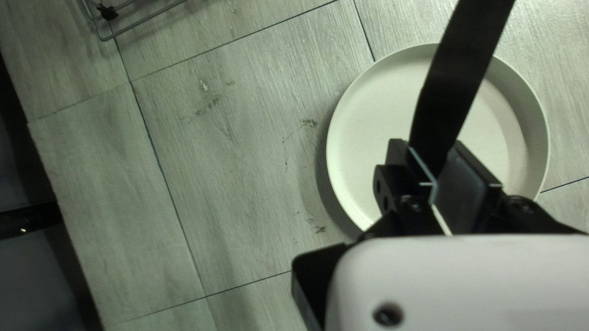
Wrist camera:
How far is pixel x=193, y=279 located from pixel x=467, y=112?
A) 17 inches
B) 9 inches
A
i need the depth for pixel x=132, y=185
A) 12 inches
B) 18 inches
B
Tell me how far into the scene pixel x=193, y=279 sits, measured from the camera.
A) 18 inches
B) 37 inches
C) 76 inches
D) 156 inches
A
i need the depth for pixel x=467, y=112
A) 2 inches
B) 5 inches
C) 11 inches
B
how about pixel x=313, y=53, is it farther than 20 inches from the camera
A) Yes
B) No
B
